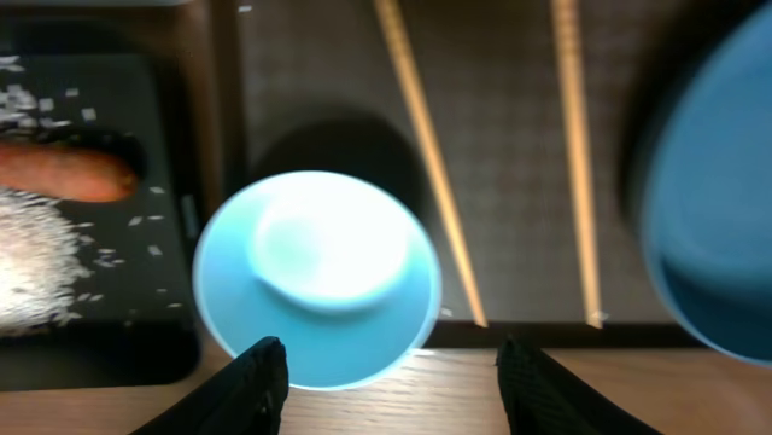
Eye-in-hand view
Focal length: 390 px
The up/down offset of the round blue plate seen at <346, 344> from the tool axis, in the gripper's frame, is 96 millimetres down.
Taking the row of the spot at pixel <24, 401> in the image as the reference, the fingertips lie above it.
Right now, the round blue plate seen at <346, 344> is 144 millimetres from the gripper tips.
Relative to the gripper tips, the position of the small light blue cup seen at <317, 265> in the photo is higher.
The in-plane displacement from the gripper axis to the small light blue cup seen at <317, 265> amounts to 43 millimetres to the left and 59 millimetres down.
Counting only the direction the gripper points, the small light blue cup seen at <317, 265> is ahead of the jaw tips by 132 millimetres.
